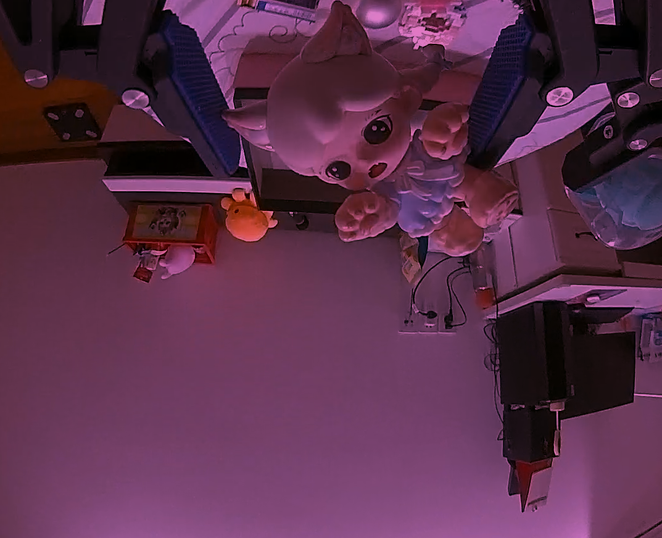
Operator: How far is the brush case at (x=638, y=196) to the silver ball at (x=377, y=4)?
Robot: distance from the brush case at (x=638, y=196) to the silver ball at (x=377, y=4) is roughly 0.22 m
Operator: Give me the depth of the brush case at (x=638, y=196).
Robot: The distance from the camera to the brush case at (x=638, y=196) is 0.11 m.
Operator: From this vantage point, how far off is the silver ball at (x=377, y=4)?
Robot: The silver ball at (x=377, y=4) appears at a camera distance of 0.23 m.
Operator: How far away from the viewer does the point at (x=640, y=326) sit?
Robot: Measured from the camera, the point at (x=640, y=326) is 1.57 m away.
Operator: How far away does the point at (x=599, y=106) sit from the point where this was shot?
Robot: The distance from the camera to the point at (x=599, y=106) is 0.33 m.
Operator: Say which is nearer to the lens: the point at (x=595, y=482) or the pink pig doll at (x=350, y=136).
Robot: Comparing the point at (x=595, y=482) with the pink pig doll at (x=350, y=136), the nearer to the camera is the pink pig doll at (x=350, y=136).
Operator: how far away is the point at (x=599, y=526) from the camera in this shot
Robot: The range from the camera to the point at (x=599, y=526) is 1.27 m.
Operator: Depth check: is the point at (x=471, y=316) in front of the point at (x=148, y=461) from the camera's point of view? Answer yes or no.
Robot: No.
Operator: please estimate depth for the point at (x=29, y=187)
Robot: Relative to the camera, the point at (x=29, y=187) sits at a depth of 1.45 m.
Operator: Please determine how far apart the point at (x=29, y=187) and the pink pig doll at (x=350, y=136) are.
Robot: The distance separating the point at (x=29, y=187) and the pink pig doll at (x=350, y=136) is roughly 2.10 m.
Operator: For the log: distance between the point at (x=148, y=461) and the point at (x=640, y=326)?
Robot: The point at (x=640, y=326) lies at a distance from the point at (x=148, y=461) of about 2.48 m.
